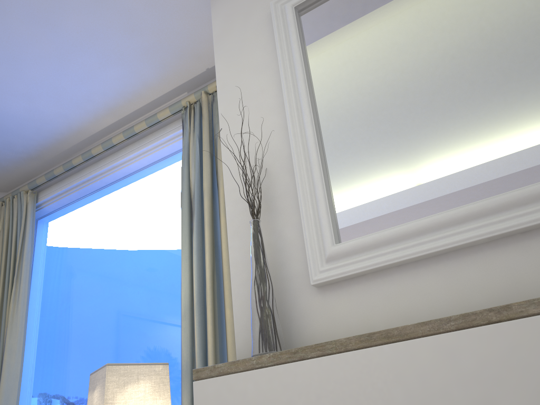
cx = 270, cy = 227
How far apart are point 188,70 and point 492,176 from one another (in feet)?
4.99

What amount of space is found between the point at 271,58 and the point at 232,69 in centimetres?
15

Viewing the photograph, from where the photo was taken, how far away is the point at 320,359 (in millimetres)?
960

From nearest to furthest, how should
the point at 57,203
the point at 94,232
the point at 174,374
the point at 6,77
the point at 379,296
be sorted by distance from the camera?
the point at 379,296 < the point at 174,374 < the point at 6,77 < the point at 94,232 < the point at 57,203

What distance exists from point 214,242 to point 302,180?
0.66 m

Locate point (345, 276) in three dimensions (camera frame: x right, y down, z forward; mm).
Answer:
(172, 112, 1067)

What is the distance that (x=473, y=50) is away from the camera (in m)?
1.09

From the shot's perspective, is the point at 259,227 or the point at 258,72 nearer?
the point at 259,227

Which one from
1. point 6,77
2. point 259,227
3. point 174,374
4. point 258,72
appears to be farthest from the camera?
point 6,77

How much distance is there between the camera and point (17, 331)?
2319 millimetres

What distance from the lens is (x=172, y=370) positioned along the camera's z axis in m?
1.88

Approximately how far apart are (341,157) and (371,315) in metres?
0.40

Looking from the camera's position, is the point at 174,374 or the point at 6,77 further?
the point at 6,77

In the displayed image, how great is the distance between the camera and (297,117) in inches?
50.5

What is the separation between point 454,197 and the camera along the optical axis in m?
1.01

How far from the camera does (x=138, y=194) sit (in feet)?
7.63

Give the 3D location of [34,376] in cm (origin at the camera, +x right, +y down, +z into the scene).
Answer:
(-118, 74, 233)

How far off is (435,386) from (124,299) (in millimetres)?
1636

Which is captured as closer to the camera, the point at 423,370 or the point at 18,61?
the point at 423,370

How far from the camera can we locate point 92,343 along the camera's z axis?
2178 mm

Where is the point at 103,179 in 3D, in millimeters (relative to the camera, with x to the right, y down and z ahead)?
(-873, -251, 2443)

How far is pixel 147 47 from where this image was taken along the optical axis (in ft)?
6.41

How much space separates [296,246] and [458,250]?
39cm
